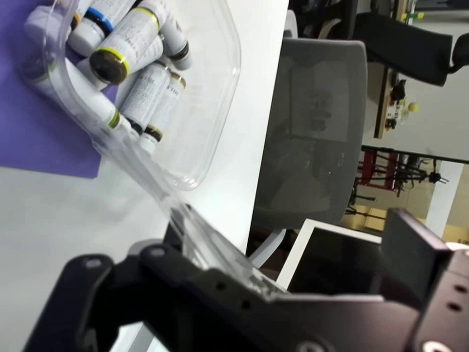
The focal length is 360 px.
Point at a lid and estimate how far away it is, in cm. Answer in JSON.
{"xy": [86, 37], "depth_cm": 22.3}
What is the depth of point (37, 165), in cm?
24.0
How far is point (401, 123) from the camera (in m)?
2.735
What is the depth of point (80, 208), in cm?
28.0
